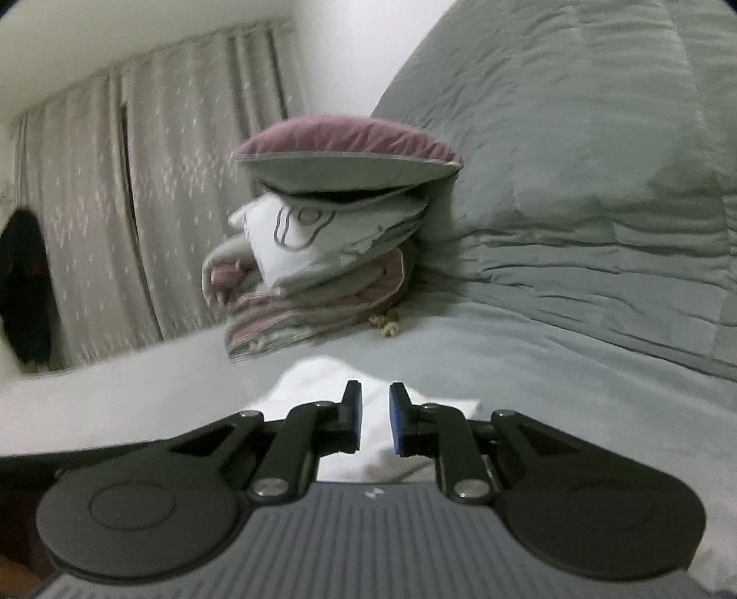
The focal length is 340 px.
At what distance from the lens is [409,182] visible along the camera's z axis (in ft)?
2.007

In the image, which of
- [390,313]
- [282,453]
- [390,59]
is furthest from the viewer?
[390,59]

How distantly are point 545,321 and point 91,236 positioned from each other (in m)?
2.563

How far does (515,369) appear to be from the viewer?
334 millimetres

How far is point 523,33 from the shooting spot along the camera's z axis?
1.156 ft

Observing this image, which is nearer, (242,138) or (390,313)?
(390,313)

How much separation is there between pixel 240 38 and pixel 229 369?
8.242 feet

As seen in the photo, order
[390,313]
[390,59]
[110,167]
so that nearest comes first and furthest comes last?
[390,313] < [390,59] < [110,167]

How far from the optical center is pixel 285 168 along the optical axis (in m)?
0.539

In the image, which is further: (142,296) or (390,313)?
(142,296)

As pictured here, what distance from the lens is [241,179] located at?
2.040 m

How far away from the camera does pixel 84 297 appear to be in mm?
1742

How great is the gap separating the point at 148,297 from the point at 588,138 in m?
2.401

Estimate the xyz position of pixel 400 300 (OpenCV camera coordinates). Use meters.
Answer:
(0.062, -0.012, 0.756)

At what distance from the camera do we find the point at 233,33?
179.2 centimetres

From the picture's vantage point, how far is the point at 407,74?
73.6 cm

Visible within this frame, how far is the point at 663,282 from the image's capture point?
237 millimetres

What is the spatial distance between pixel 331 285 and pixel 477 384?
1.464ft

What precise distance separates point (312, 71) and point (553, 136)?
2008mm

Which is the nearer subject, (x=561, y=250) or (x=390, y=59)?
(x=561, y=250)

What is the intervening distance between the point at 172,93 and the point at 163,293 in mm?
1423

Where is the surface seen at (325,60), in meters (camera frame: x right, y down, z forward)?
(-0.253, -1.330, 1.500)

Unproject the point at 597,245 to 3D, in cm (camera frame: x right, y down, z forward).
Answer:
(25.1, -6.7, 32.0)
